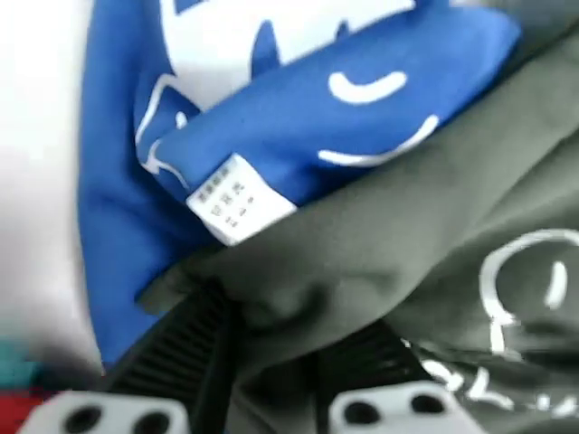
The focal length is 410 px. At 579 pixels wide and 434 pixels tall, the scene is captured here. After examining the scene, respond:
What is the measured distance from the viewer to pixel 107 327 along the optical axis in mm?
117

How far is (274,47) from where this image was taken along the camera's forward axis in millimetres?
98

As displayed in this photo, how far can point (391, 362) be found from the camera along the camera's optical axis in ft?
0.295

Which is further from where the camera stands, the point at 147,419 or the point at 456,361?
the point at 456,361

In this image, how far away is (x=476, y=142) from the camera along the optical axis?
93 millimetres

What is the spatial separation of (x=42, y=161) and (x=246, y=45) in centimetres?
6.0

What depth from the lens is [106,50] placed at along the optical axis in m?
0.095

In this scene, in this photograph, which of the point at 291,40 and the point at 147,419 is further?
the point at 291,40

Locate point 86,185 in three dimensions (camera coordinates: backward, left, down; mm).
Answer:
(-106, 50, -7)

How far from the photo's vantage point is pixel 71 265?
4.58 inches

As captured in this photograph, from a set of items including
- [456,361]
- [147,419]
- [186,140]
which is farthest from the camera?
[456,361]

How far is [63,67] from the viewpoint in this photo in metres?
0.099

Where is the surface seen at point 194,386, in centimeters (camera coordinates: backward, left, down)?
(-8.3, 1.7, 3.5)

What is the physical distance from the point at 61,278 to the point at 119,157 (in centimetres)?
4.2

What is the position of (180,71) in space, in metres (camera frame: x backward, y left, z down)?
(-0.097, 0.023, -0.033)

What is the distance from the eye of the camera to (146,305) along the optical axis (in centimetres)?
11.4

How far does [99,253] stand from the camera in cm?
11.0

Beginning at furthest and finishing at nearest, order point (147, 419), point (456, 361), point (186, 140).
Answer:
1. point (456, 361)
2. point (186, 140)
3. point (147, 419)

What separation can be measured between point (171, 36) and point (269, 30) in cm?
2.3

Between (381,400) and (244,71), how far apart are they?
0.076m

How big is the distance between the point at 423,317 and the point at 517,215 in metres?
0.036

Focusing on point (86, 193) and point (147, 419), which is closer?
point (147, 419)
